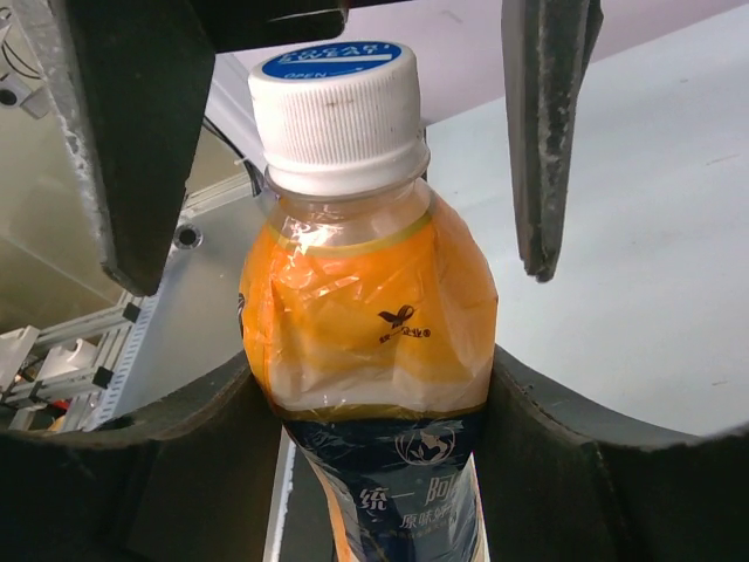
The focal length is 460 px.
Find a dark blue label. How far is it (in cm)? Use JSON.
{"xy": [334, 59], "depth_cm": 8.5}
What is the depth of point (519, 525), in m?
0.08
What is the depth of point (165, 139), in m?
0.11
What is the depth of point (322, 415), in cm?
9.8
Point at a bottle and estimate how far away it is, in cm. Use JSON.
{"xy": [368, 293], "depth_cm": 8.8}
